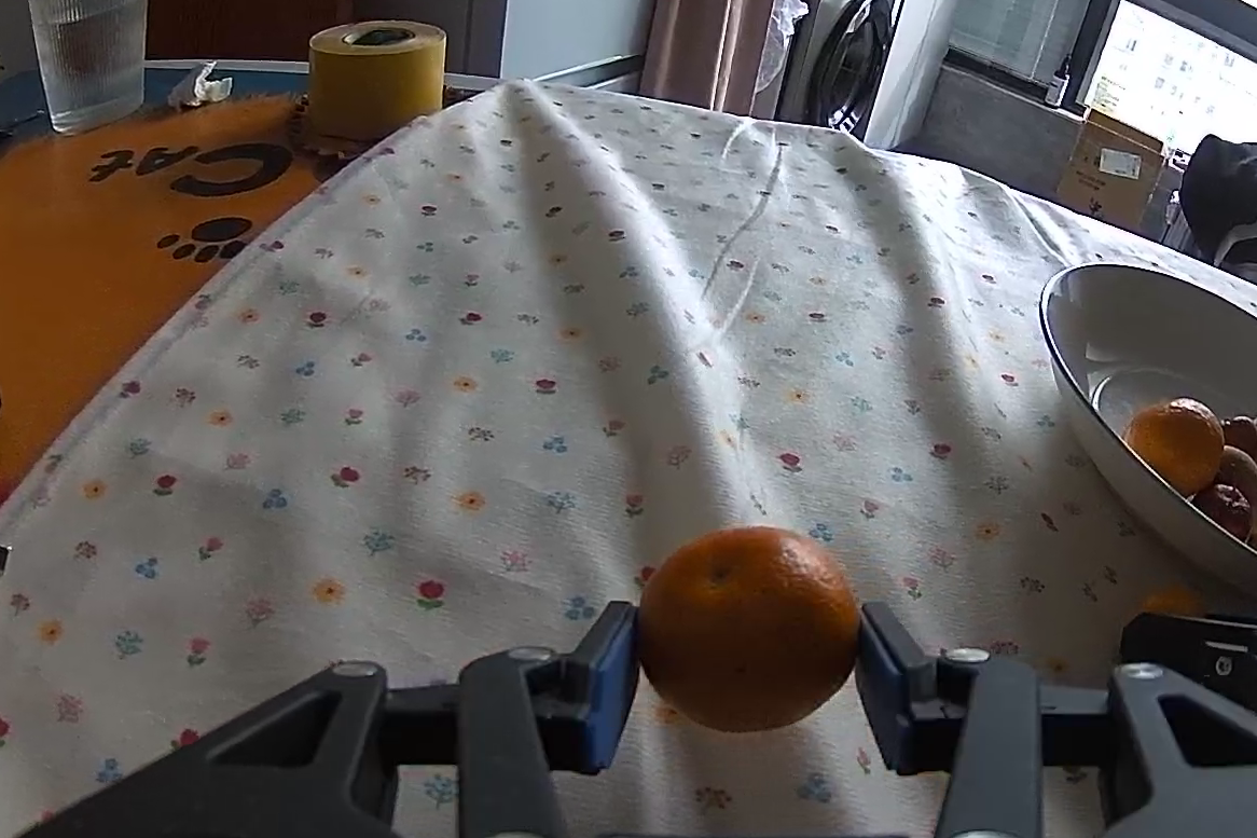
Suppose the image is rotated 180 degrees. Which of the yellow tape roll or the small orange located at column 1177, row 436 would end up nearer the top edge? Answer: the small orange
If a robot mixed up left and right and fetched what it thought was the left one of the large orange located at column 746, row 612 and the yellow tape roll in this image, which would it bring, the large orange located at column 746, row 612 or the yellow tape roll? Answer: the large orange
A pointer held at the yellow tape roll should indicate the large orange located at column 746, row 612. Which way in the image does it aim horizontally, left or right? Answer: right
